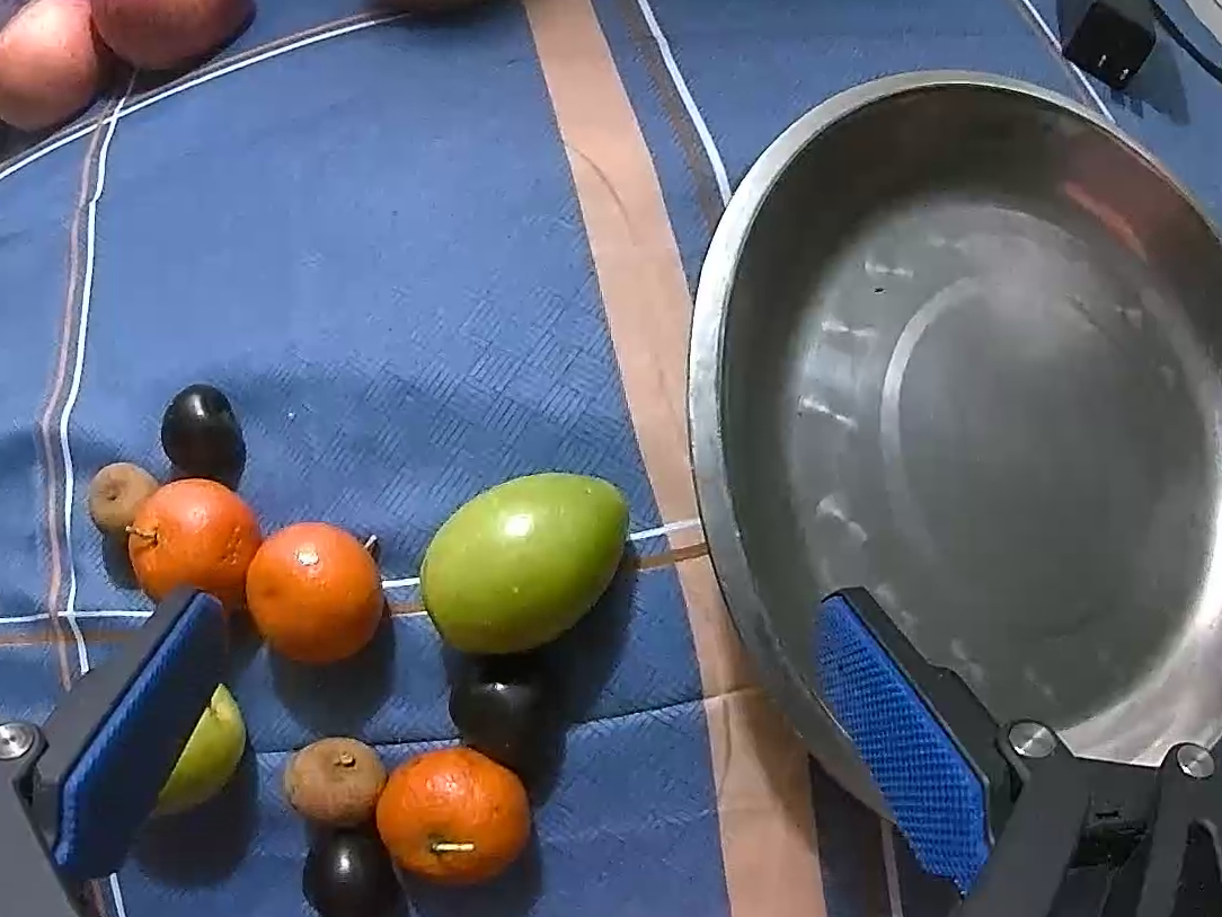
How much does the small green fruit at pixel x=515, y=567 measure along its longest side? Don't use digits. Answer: fifty-three millimetres
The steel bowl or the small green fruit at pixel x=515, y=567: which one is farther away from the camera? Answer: the steel bowl
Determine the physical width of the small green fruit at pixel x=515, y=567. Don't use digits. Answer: thirty-eight millimetres
